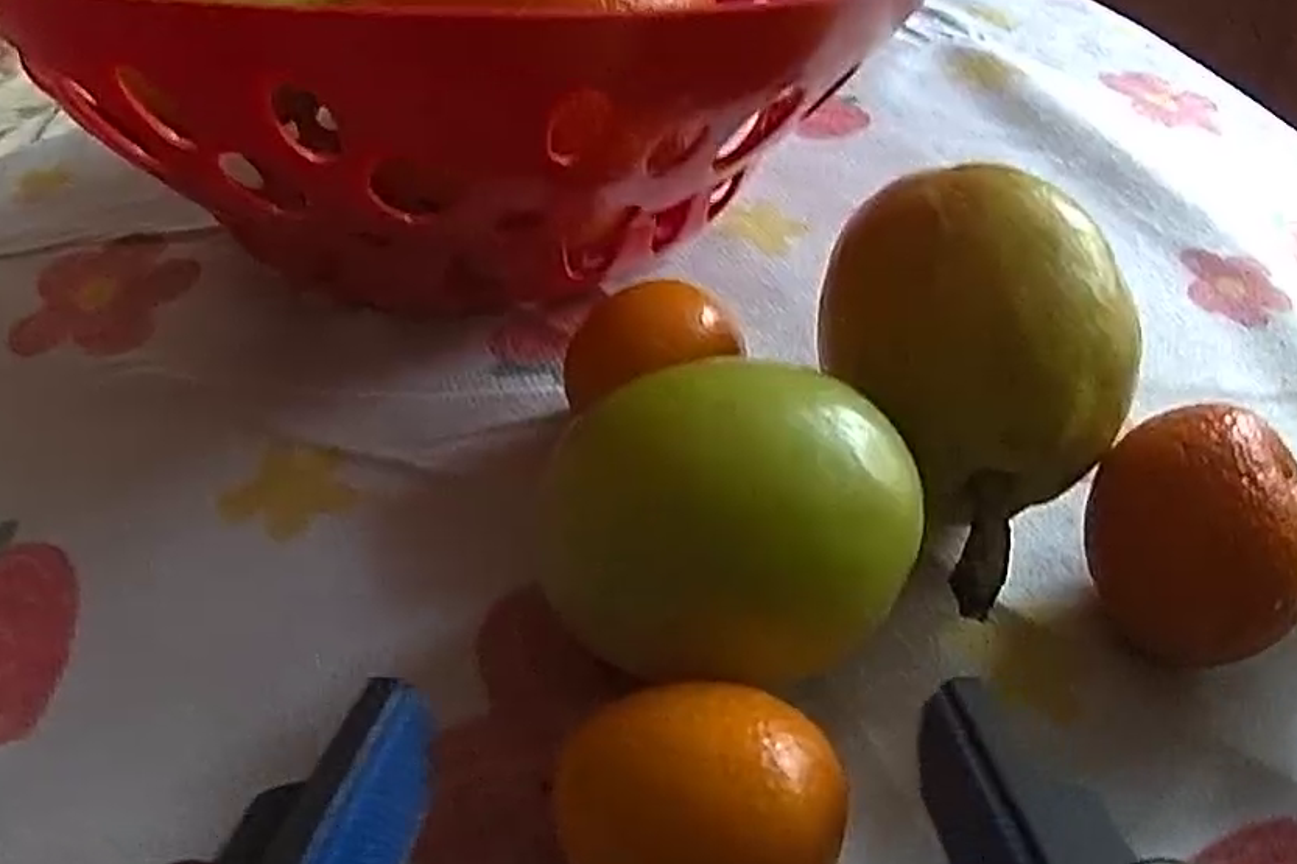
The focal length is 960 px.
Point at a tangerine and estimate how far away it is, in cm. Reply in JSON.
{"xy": [654, 338], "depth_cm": 16.7}
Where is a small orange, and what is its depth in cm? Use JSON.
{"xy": [701, 828], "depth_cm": 10.5}
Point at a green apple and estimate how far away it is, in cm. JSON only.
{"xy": [727, 520], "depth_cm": 12.1}
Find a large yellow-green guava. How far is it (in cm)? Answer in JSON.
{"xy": [981, 326], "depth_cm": 14.3}
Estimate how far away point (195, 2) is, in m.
0.102
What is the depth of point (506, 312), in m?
0.211
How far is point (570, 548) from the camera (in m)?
0.131
